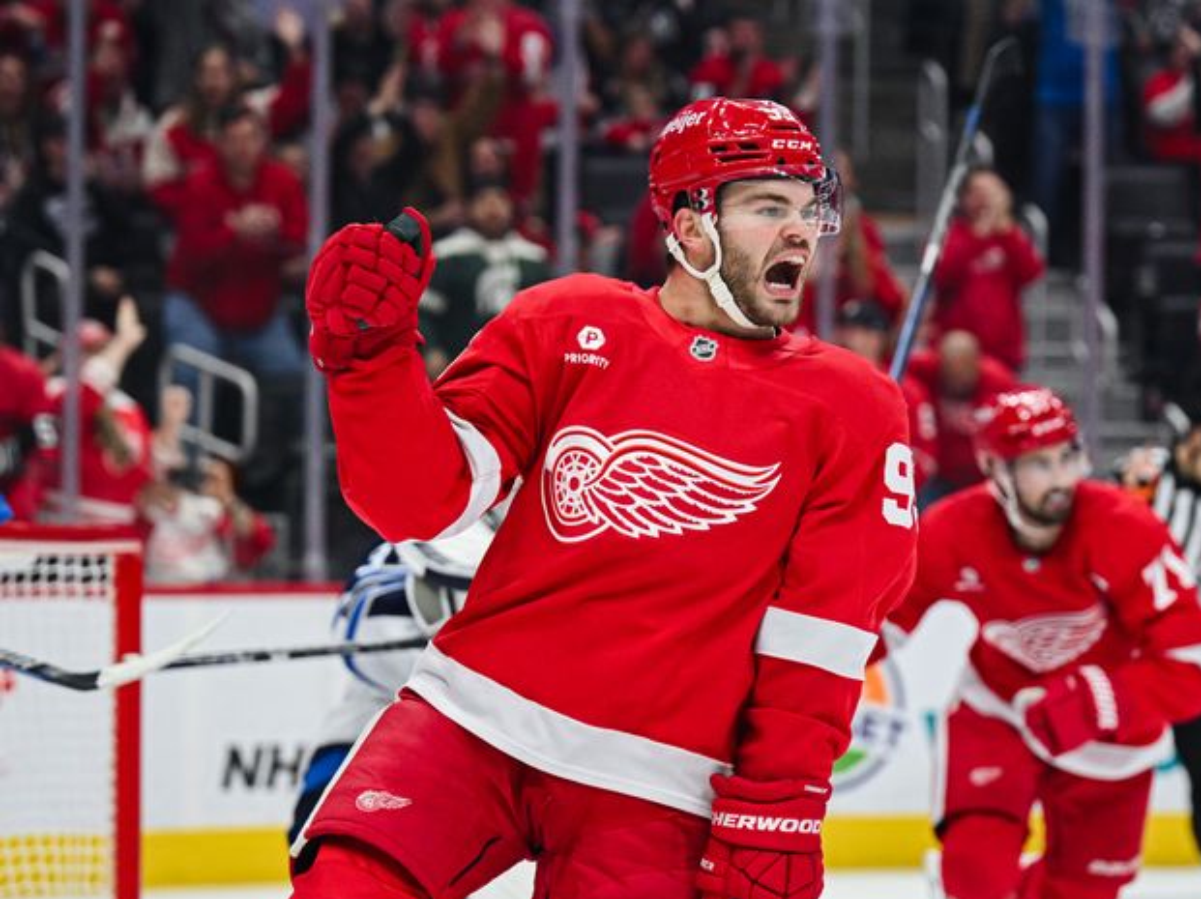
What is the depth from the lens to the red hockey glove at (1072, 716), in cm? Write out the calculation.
Opposite edges: (1019, 722), (1115, 690)
True span across the line of sight ≈ 18.1 cm
Span in pixels = √((1115 − 1019)² + (722 − 690)²) = 101 px
Focal length ≈ 5340 px
Distance from the camera = focal length × true span / span in pixels = 5340 × 18.1 / 101 = 957.0 cm
